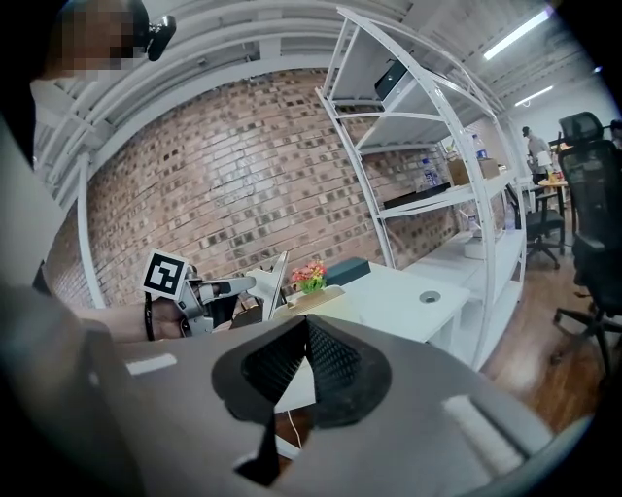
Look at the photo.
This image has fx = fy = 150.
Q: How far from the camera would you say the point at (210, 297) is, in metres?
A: Depth: 0.198 m.
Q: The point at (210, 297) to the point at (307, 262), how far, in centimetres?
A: Roughly 61.8 cm.
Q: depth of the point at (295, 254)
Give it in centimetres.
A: It's roughly 78.9 cm from the lens.
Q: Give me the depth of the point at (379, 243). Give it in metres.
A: Its depth is about 0.855 m.
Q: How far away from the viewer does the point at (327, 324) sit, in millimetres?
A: Maybe 89 mm.
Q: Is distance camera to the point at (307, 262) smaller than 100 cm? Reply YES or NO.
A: YES
